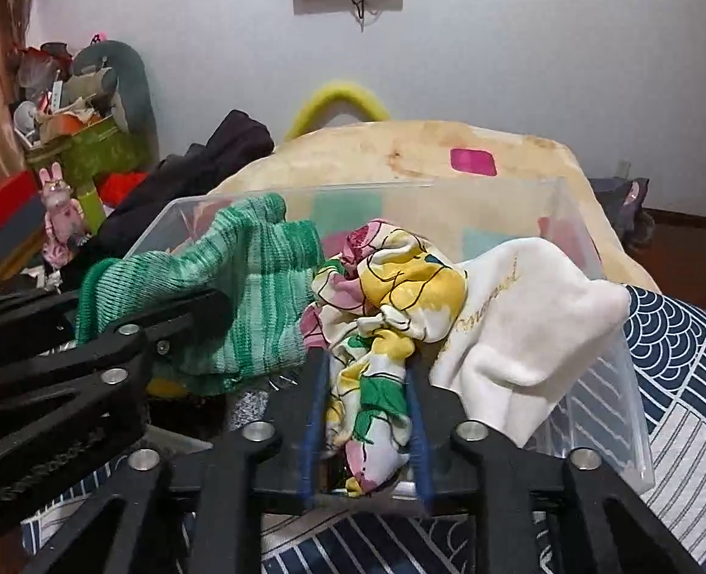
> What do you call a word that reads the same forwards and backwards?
A palindrome
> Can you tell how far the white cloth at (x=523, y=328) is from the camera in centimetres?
11.9 cm
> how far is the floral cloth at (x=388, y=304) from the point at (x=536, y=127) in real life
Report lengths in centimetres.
154.6 cm
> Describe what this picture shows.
A black gripper holds a bunched multicoloured cloth at a clear plastic container, with a green striped knitted item on the left, a white cloth item on the right, and a cluttered room behind.
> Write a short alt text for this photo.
A black gripper works over a clear plastic bin with fabric items in and around it, set on patterned bedding.
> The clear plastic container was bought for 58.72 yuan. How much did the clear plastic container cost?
The clear plastic container cost 58.72 yuan.
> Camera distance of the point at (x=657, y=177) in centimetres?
130.4 cm
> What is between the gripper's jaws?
A colourful patterned piece of fabric
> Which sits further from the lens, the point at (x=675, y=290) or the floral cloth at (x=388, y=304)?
the point at (x=675, y=290)
